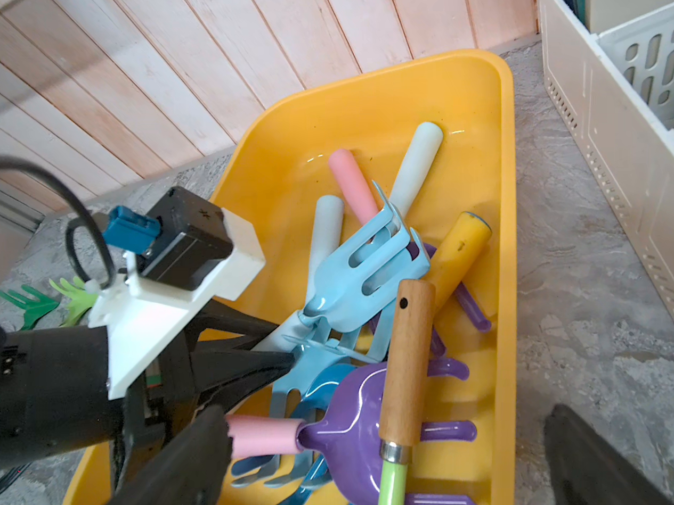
Can you estimate how wide the wooden handle located at <412, 324> actually is in centimeters? Leave out the unit.

2.2

What's the range from the camera to the wooden handle located at <412, 324> in centimeters? Leave out the unit.

20.1

